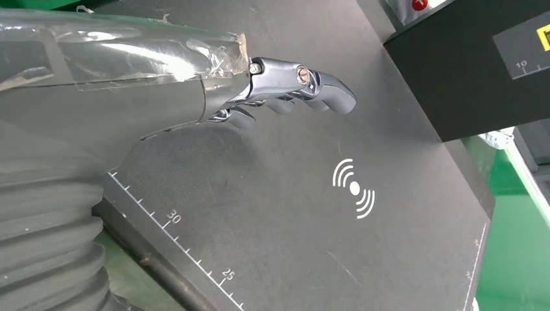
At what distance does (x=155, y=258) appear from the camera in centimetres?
14.2

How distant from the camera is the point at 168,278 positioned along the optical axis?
5.70 inches

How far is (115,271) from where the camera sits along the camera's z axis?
5.52 inches

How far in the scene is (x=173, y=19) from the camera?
0.568ft

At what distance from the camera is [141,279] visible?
5.63 inches

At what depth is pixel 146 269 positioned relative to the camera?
0.142 metres

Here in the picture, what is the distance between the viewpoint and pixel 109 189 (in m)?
0.135

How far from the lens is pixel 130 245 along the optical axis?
0.139 metres
